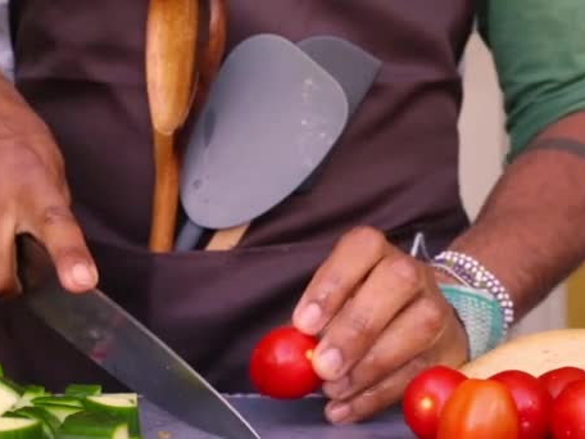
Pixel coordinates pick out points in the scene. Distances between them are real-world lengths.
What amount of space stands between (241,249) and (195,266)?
0.04m

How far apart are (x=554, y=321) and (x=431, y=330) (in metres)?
1.67

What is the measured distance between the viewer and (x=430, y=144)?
103 centimetres

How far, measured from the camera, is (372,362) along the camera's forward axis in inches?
31.6

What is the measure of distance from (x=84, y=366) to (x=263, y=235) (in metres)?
0.17

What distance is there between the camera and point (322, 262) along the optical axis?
0.94 meters

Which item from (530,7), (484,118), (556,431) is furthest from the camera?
(484,118)

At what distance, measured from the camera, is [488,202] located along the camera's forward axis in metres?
1.04

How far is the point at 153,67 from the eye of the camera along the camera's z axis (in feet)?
2.86

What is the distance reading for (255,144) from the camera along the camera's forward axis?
95cm

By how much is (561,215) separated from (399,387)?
267 mm

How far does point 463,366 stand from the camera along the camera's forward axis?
0.87m

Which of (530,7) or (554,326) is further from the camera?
(554,326)

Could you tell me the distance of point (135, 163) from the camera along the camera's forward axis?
98cm

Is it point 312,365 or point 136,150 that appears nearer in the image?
point 312,365

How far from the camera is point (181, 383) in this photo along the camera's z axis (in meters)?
0.77

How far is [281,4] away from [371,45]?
0.08m

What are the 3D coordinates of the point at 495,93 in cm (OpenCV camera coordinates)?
(40, -25, 244)

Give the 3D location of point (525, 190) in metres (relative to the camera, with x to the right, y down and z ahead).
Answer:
(0.19, -0.02, 1.02)

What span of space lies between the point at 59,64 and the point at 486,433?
524 mm

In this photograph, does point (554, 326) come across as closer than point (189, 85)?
No

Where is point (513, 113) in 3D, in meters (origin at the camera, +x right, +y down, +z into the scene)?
(0.20, -0.10, 1.13)

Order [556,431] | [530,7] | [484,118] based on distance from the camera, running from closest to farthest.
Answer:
1. [556,431]
2. [530,7]
3. [484,118]
